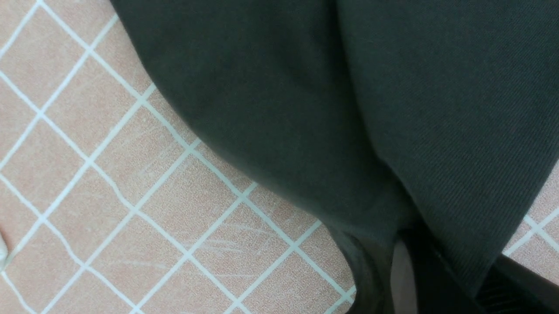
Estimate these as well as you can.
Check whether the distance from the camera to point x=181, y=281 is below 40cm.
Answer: Yes
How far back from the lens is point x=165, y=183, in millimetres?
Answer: 225mm
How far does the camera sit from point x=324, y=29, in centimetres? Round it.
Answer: 18cm
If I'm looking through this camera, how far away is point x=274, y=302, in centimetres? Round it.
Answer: 23cm
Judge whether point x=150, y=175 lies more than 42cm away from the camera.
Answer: No
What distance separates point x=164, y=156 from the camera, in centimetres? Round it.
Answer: 22cm
